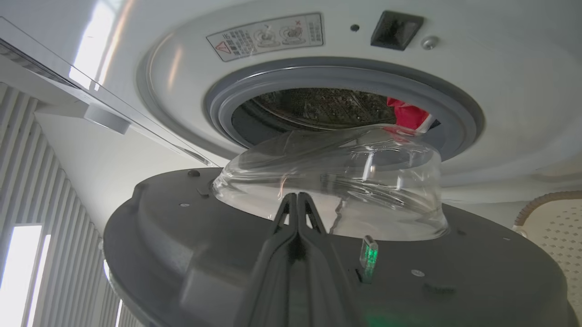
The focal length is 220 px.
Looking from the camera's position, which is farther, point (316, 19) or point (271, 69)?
point (271, 69)

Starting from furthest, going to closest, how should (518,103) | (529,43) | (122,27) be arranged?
1. (518,103)
2. (122,27)
3. (529,43)

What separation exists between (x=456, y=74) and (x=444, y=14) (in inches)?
2.09

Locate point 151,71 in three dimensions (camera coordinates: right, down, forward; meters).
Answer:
(-0.116, -0.078, 0.183)

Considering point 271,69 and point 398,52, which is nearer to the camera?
point 398,52

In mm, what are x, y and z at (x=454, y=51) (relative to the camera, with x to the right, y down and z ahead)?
(94, -64, 121)

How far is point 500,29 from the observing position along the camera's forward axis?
0.10 m

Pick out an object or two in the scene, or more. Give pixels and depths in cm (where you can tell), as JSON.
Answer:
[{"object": "washing machine", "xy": [500, 91], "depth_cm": 14.5}, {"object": "slatted wall", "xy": [27, 181]}]

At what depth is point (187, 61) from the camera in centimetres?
17.5

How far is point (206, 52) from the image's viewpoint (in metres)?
0.16

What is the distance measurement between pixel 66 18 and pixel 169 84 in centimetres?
9.3

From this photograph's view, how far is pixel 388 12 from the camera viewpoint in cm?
10.6

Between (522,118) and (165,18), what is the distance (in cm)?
26.8

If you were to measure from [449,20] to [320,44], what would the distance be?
0.07 meters

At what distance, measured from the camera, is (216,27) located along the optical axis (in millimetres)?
137

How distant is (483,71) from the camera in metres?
0.13

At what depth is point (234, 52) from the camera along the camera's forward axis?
0.16 m

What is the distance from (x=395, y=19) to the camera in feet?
0.36
